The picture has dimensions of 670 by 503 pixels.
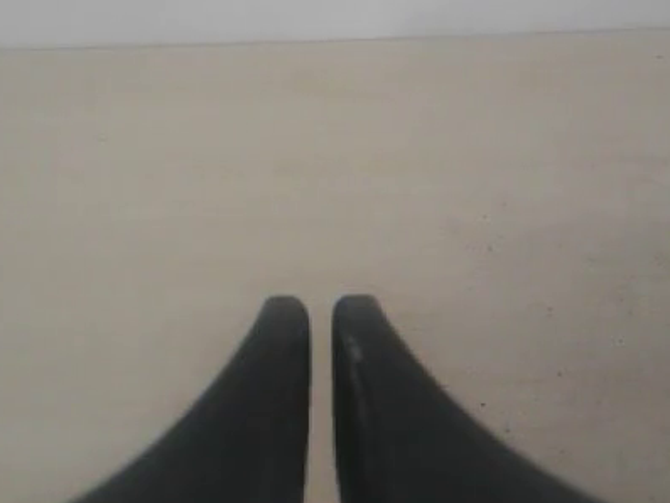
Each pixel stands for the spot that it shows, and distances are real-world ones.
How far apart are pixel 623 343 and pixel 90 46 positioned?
1.621 feet

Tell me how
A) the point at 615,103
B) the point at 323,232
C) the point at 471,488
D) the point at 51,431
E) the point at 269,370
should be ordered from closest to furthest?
the point at 471,488
the point at 269,370
the point at 51,431
the point at 323,232
the point at 615,103

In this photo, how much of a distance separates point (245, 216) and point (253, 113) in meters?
0.125

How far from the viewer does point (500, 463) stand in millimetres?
81

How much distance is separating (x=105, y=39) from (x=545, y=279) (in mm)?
438

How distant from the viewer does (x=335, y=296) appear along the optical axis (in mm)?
419

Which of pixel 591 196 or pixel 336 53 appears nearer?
pixel 591 196

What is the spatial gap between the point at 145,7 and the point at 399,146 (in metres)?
0.269

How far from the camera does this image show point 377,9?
64.8 cm

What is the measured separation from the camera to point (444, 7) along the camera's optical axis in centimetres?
64.3

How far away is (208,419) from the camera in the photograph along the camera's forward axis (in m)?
0.089

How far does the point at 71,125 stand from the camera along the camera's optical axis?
568 millimetres

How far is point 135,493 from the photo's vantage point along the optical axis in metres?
0.075

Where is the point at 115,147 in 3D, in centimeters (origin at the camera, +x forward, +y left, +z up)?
(54.1, 14.4, 6.8)

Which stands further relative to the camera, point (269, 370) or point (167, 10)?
point (167, 10)

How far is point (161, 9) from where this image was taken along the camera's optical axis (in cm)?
66.1

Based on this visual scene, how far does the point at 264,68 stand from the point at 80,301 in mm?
277

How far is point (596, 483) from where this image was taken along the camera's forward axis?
0.329m

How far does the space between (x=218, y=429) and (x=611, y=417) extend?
11.76 inches

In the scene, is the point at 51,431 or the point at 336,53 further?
the point at 336,53

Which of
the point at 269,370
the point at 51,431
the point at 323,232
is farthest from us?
the point at 323,232

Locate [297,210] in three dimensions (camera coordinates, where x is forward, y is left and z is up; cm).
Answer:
(47.9, 2.1, 2.4)

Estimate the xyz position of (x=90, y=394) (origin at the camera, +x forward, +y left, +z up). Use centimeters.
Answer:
(37.3, 10.7, -6.2)
